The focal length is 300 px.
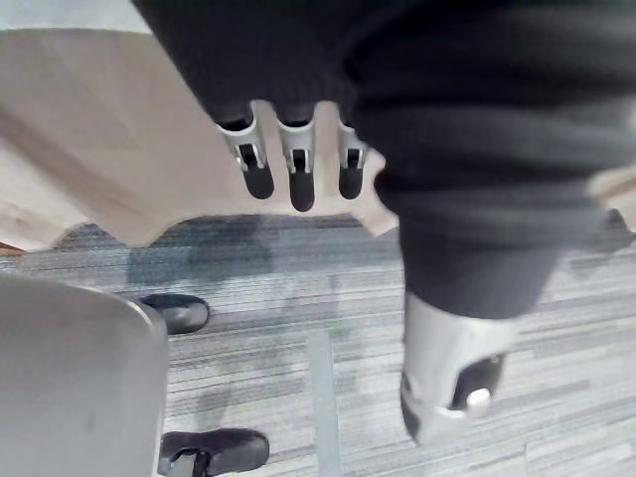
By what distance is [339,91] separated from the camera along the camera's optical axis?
0.064 meters

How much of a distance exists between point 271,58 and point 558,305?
948 millimetres

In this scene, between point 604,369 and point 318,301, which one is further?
point 604,369

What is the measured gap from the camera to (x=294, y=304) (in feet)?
1.932

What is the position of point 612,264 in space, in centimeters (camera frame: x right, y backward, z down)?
(80.9, -85.0, 5.0)

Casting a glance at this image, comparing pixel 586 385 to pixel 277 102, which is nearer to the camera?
pixel 277 102

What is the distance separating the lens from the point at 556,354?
0.749 m

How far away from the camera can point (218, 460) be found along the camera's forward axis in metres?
0.500

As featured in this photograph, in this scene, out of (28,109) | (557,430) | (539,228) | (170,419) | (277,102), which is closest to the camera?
(539,228)

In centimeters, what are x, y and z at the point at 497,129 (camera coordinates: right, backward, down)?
(2.7, -4.7, -1.8)

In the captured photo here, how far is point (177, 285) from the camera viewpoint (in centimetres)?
53.7

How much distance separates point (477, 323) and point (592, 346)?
1020mm

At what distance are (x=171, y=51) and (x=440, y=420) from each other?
0.102 m

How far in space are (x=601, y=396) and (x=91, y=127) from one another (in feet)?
3.787

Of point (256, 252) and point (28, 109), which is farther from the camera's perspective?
point (256, 252)

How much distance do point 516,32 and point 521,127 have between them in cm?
1.3

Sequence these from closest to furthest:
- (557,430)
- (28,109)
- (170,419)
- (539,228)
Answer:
(539,228) < (28,109) < (170,419) < (557,430)

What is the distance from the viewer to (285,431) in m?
0.559

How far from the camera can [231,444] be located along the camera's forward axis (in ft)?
1.695

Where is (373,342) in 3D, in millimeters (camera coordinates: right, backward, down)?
(97, -623, 197)

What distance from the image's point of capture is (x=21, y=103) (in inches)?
7.37

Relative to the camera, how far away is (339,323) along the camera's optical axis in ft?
1.996
